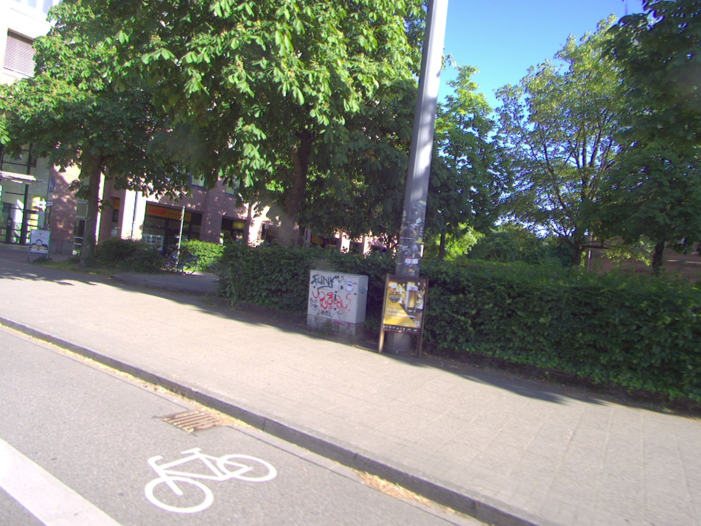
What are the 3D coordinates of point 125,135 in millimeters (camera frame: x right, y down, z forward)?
(-7344, -4013, 14732)

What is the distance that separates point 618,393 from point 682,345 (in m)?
1.01

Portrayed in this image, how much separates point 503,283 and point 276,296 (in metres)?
5.00

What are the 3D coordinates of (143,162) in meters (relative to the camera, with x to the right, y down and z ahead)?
(-6.89, -3.23, 14.98)

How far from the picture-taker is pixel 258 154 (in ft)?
29.2

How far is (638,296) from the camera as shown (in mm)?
5896

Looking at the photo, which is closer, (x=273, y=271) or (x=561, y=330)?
(x=561, y=330)

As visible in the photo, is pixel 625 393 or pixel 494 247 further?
pixel 494 247

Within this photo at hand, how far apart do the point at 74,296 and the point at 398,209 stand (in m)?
7.65

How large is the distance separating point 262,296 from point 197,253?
15.1 meters

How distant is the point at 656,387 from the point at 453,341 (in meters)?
2.90

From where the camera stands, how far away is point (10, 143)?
1466 cm

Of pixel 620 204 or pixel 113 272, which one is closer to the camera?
pixel 113 272

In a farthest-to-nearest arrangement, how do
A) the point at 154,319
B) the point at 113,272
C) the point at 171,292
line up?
the point at 113,272 > the point at 171,292 > the point at 154,319

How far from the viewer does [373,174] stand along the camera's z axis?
9.85 metres

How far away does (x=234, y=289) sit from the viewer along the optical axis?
1000cm

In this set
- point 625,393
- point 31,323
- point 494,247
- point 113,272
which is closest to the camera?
point 625,393

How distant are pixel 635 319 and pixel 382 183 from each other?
5.89 metres

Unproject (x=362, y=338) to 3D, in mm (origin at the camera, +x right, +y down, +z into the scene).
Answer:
(219, 1334, 7930)

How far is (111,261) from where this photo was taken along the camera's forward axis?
1782cm

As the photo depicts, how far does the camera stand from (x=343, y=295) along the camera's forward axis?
7.90 metres

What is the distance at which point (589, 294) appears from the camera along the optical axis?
6.33 metres

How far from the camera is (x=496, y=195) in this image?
20937mm
